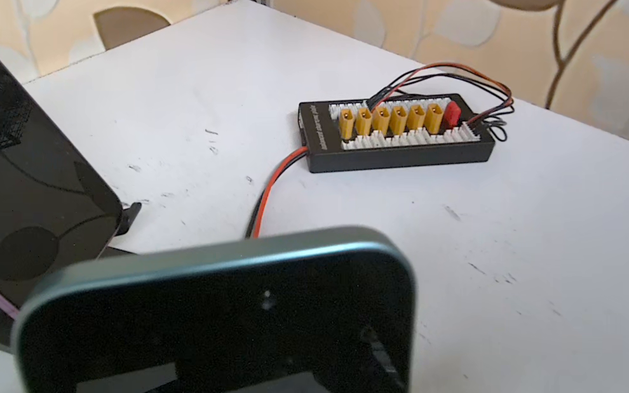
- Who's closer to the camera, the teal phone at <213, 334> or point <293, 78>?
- The nearer one is the teal phone at <213, 334>.
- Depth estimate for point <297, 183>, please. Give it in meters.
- Around 0.315 m.
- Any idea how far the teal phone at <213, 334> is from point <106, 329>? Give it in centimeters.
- Roughly 1.8 cm in a straight line.
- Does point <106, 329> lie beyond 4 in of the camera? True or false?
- False.
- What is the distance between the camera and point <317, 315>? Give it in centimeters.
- About 7.7 cm.
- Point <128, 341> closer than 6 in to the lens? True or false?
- True.
